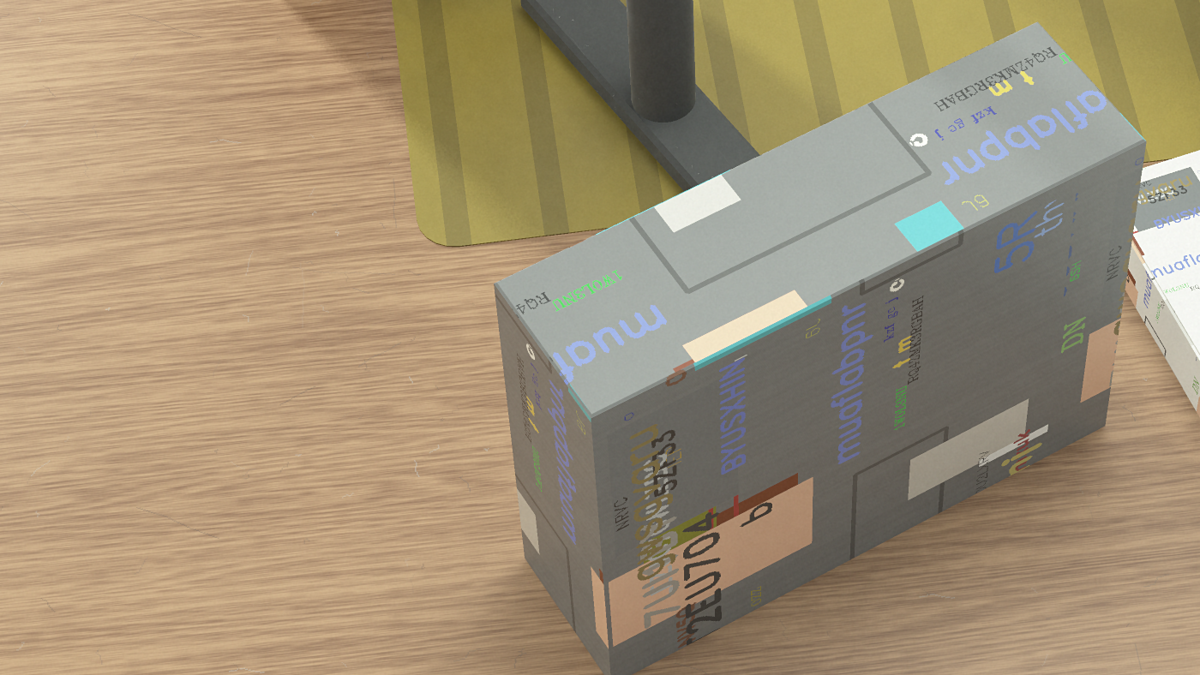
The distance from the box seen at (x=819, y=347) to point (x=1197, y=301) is 20.1 cm.
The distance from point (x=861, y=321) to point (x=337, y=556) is 22.8 cm.
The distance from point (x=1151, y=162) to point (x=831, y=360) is 25.7 cm.
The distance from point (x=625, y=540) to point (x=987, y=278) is 14.3 cm.
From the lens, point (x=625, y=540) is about 103.7 cm away.
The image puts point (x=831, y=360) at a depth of 102.4 cm.
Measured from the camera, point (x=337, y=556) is 113.8 cm away.
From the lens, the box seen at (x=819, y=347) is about 101.5 cm away.
